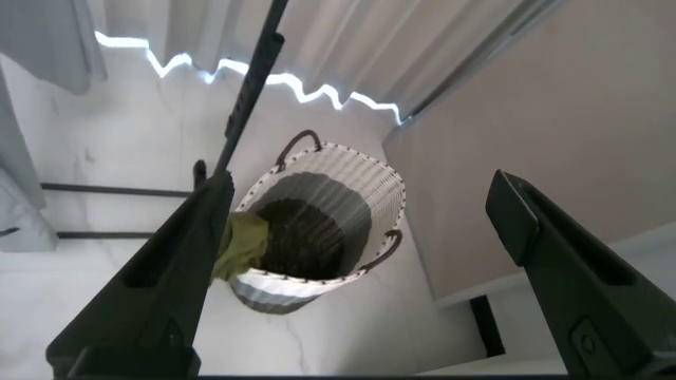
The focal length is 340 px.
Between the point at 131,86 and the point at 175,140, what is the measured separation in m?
0.252

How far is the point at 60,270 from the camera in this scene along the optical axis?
861 mm

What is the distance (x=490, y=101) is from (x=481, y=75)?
12.1cm

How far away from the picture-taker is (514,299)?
46.73 inches

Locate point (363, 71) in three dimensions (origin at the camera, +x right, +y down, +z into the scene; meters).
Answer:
(0.129, -0.509, 1.472)

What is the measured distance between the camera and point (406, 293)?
51.94 inches

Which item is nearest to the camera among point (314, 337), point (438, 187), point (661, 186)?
point (661, 186)

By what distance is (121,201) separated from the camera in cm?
99.1

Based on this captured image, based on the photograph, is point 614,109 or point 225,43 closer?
point 614,109

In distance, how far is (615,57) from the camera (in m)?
0.926

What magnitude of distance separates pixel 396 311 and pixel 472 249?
0.361 meters

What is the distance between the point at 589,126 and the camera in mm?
959

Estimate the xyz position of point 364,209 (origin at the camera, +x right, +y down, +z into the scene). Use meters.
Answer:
(0.096, 0.065, 1.055)

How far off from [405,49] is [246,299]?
1.150 metres

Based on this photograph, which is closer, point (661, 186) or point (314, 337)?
point (661, 186)

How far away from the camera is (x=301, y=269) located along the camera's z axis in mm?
1145

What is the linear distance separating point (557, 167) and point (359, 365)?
881 mm

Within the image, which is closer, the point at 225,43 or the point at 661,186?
the point at 661,186

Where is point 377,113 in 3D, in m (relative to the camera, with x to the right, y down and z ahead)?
(0.220, -0.380, 1.718)

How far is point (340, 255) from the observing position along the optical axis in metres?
1.098

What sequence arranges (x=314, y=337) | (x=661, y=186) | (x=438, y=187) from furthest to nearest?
(x=438, y=187)
(x=314, y=337)
(x=661, y=186)

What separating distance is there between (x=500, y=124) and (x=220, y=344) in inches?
45.42

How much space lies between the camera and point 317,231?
1.163 m
